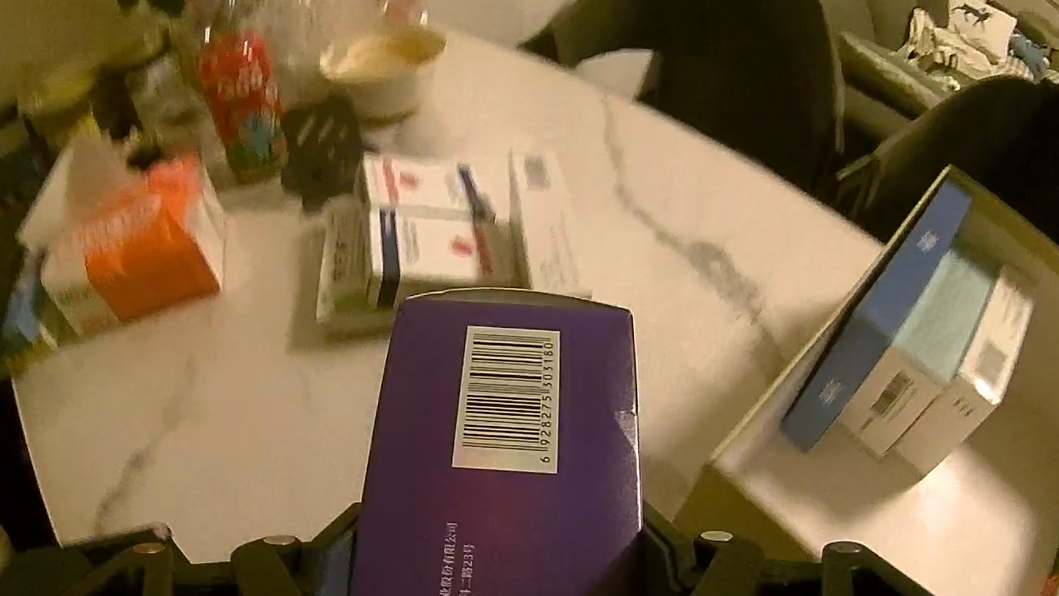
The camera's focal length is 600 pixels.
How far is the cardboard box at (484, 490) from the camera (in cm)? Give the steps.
True size ≈ 5.2 cm
Edges: (364, 490), (639, 490)
Size in pixels = 639 − 364 = 275 px
Depth = focal length × true size ÷ size in pixels = 600 × 5.2 ÷ 275 = 11.3 cm
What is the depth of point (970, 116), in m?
0.58
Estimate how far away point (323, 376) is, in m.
0.35
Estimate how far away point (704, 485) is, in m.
0.19
